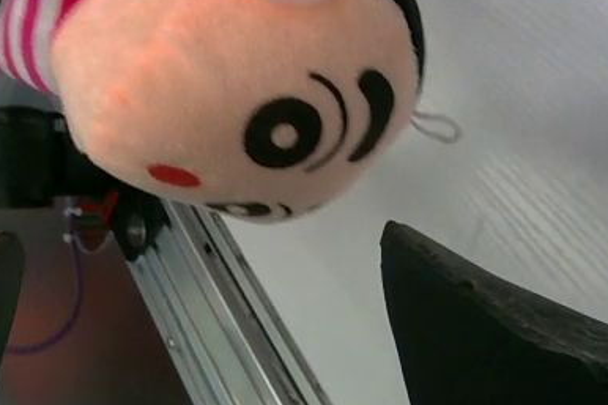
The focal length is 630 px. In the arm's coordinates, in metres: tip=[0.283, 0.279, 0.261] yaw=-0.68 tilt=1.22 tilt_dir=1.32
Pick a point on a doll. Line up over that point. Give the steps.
Doll: at (230, 60)
Spot straight below the gripper: (577, 239)
Offset right in the image ≈ 0.011 m, after correcting for the viewing angle (in raw pixels, the point is left of the landing spot)
Offset up in the image ≈ 0.041 m
Image right, in the arm's axes = (cos(yaw), sin(yaw)) = (cos(-0.68), sin(-0.68)) = (0.778, -0.629)
Image up, in the arm's axes = (-sin(yaw), cos(yaw)) = (0.629, 0.778)
Move = offset right * image right + offset up * image up = 0.011 * (0.778, -0.629) + 0.041 * (0.629, 0.778) = (0.034, 0.025) m
Target = tip + move = (0.283, 0.279) + (0.034, 0.025) = (0.317, 0.304) m
Length of the move = sqrt(0.034^2 + 0.025^2) = 0.042 m
Lined up to begin with (within 0.02 m)? 0.042 >= 0.02, so no
